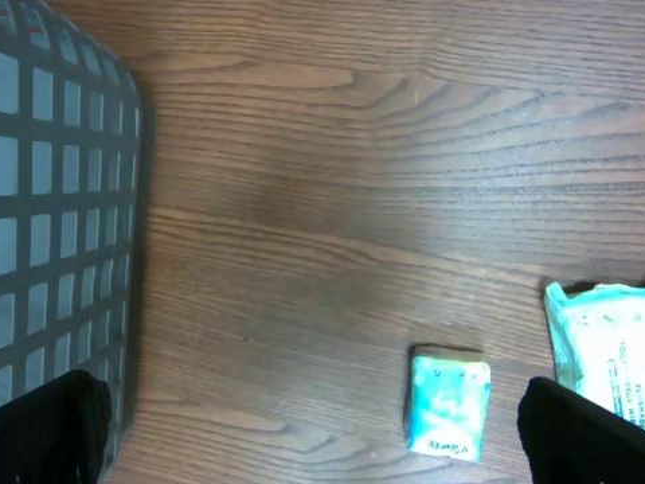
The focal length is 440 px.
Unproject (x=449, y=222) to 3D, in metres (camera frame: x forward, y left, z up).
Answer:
(0.322, -0.092, 0.014)

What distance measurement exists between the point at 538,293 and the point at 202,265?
10.13 inches

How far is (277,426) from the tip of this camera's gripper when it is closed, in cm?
29.5

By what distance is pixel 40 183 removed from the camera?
210 mm

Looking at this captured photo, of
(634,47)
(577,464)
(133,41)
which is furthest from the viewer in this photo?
(133,41)

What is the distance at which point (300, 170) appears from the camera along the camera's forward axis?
33.3 cm

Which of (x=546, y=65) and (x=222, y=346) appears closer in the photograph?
(x=546, y=65)

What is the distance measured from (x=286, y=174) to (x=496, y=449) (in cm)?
26.6

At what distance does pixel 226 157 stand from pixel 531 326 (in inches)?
10.31

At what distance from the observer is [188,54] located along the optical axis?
0.336 metres

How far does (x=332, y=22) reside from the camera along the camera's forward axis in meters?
0.317

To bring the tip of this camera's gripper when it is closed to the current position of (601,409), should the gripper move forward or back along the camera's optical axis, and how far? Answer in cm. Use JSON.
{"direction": "back", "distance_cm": 1.7}

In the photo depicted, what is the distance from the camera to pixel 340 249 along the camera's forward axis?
1.102 ft

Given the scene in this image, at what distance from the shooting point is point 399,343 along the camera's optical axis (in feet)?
1.109

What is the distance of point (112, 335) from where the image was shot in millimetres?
307

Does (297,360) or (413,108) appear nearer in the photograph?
(413,108)

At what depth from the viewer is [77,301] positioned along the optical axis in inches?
10.05

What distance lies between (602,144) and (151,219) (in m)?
0.340

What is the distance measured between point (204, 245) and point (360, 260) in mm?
126

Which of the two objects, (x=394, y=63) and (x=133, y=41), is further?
(x=133, y=41)

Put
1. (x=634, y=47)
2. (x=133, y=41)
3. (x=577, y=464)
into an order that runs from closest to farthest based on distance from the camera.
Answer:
(x=577, y=464)
(x=634, y=47)
(x=133, y=41)

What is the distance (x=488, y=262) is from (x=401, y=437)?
0.154m

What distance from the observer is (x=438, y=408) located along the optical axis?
0.311 meters

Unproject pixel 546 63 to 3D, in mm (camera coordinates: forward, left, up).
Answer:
(300, -152, 121)

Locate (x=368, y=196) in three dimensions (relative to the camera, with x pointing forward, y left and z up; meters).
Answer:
(0.328, -0.034, 0.034)

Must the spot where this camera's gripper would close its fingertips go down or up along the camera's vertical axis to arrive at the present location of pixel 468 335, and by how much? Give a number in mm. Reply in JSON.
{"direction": "down", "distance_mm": 36}

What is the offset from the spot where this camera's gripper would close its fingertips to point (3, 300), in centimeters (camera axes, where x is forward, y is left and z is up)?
(10.0, 14.4, 0.7)
